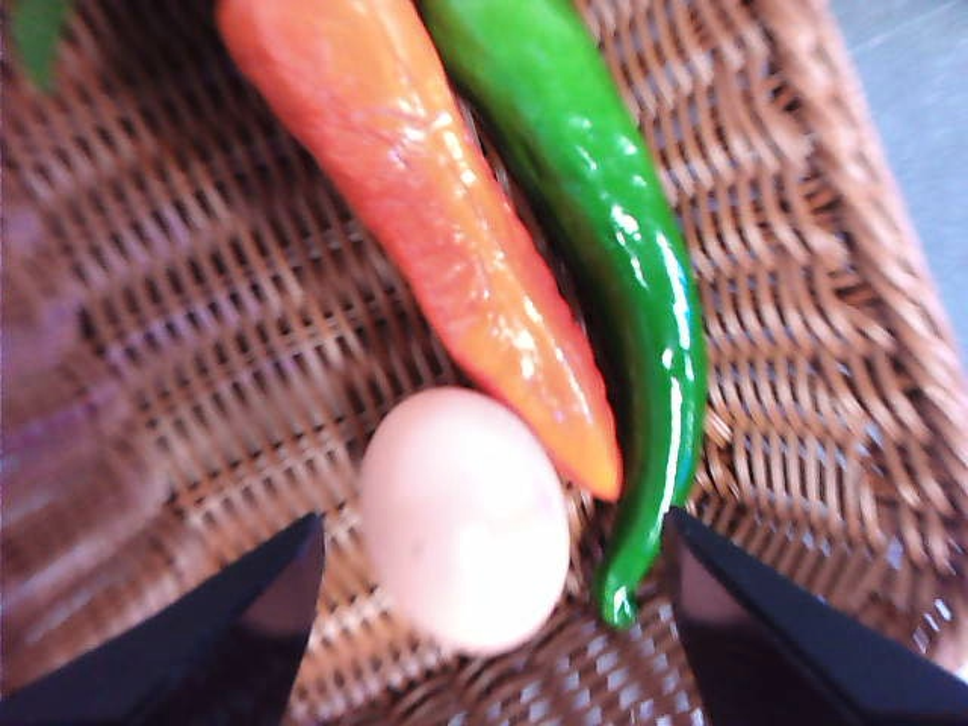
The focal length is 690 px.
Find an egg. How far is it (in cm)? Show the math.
Location: (462, 499)
Edge pixels: (438, 390), (490, 652)
Size in the image = sqrt((490 - 438)^2 + (652 - 390)^2) = 267 px
Real size ≈ 5.8 cm
Depth = focal length * real size / size in the image = 690 * 5.8 / 267 = 15.0 cm
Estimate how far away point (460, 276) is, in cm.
15.2
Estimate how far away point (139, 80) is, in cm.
16.0
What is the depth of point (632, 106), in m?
0.158
